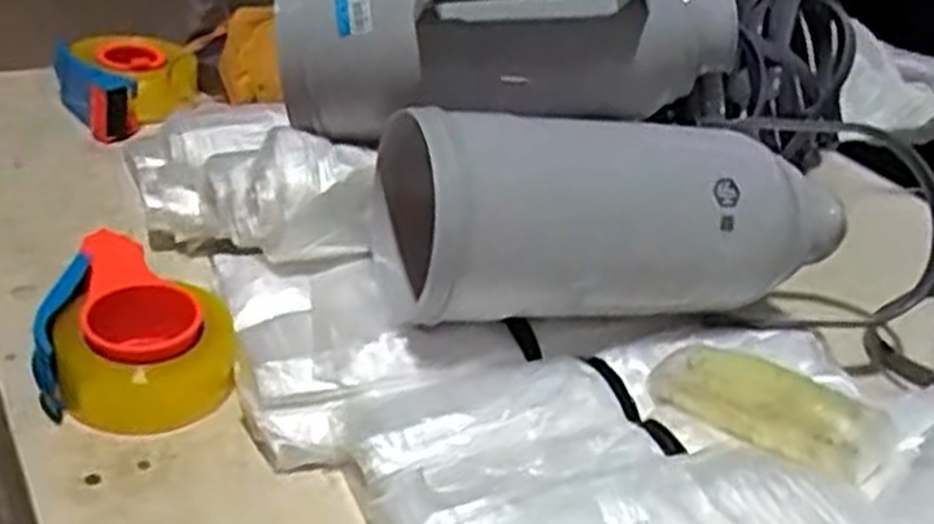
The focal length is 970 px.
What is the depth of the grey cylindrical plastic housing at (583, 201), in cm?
74.4
